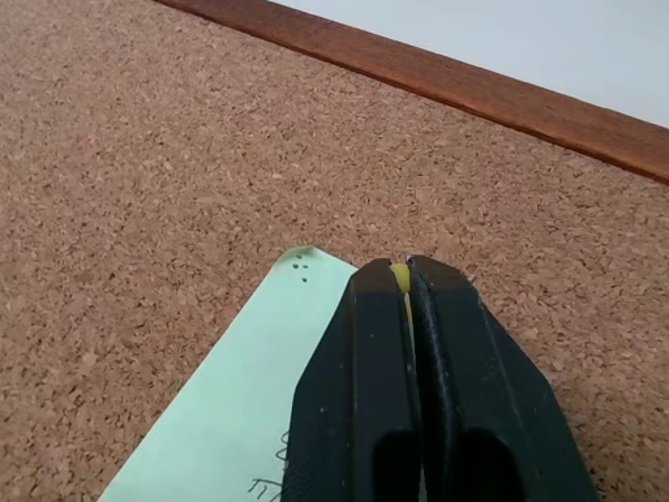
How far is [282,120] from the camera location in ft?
0.478

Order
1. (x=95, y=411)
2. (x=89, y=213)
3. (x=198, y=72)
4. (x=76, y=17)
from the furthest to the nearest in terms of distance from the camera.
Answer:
(x=76, y=17) → (x=198, y=72) → (x=89, y=213) → (x=95, y=411)

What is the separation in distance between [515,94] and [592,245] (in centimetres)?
5.2

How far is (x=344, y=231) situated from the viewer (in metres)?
0.122

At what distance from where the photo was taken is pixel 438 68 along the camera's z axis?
0.152 meters

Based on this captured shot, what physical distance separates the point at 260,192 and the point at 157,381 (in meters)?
0.052

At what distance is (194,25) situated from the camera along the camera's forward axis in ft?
0.582

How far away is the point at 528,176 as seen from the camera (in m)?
0.128

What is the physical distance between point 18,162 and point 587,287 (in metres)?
0.150

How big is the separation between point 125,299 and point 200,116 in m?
0.061

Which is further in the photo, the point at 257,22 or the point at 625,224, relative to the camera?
the point at 257,22

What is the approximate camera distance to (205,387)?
102mm

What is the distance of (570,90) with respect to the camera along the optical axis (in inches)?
6.09

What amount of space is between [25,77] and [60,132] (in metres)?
0.035

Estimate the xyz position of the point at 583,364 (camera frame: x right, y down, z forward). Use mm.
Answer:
(49, 22, 100)

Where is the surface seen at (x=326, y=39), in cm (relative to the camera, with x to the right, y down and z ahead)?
(-0.2, -6.9, 16.4)

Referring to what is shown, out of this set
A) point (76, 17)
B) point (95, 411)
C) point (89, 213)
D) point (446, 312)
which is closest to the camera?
point (446, 312)

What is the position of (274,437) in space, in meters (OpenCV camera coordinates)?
(-0.011, 0.034, 0.096)

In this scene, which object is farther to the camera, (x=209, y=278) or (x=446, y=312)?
(x=209, y=278)

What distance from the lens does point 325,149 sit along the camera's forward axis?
0.452ft

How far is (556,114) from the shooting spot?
0.138 meters

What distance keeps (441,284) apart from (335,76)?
95 mm

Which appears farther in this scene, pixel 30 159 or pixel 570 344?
pixel 30 159
